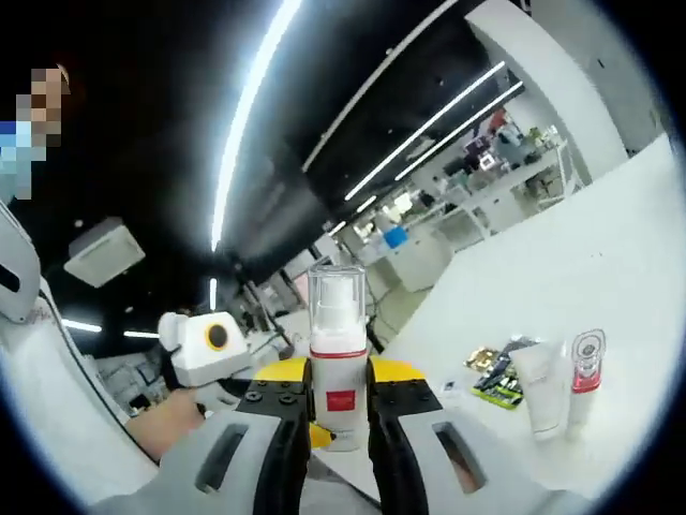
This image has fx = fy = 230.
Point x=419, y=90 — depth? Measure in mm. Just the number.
2836
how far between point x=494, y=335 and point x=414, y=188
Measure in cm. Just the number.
523.2
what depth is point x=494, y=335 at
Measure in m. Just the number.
0.418
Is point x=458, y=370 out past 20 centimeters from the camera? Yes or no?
Yes
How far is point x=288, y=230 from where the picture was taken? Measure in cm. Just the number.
70.0
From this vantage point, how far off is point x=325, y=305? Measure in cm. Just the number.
10.7
